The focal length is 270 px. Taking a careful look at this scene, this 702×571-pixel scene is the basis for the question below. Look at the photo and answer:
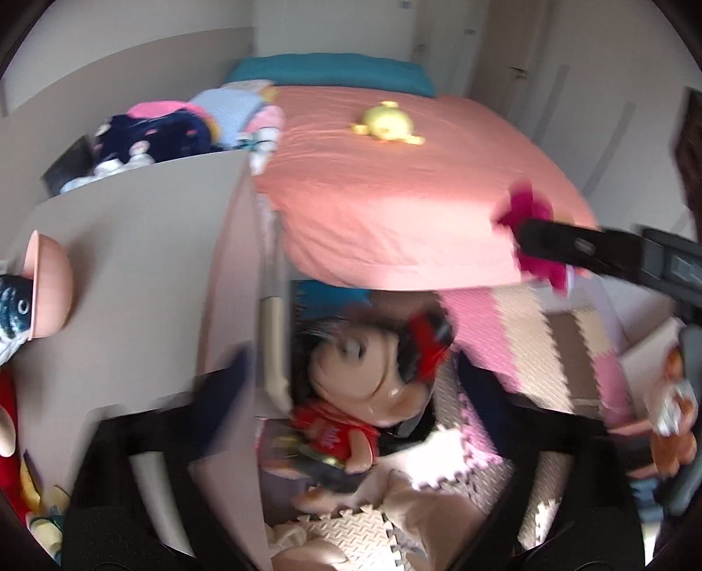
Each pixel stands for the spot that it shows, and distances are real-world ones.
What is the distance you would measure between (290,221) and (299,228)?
0.122 ft

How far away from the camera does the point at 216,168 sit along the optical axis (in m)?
0.27

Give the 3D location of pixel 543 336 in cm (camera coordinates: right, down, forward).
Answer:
(90.8, 25.9, 103.3)

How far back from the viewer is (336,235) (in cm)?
79.3

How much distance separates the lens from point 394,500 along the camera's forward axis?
57.6 centimetres

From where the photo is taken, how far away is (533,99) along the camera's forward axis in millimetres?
1635

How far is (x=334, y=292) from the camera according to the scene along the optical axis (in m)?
1.09

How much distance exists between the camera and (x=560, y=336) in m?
1.03

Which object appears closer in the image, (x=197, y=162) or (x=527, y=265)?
(x=527, y=265)

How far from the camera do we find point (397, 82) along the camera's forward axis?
1.43 m

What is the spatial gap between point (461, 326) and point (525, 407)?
1.04 metres

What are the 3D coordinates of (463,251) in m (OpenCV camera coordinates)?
(0.396, -0.111, 0.908)

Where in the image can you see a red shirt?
(333, 434)

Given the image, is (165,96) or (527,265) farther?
(165,96)

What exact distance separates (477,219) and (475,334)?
0.47m

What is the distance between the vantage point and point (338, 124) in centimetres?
99.7

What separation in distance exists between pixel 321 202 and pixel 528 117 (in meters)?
2.43

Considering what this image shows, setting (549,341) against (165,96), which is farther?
(549,341)
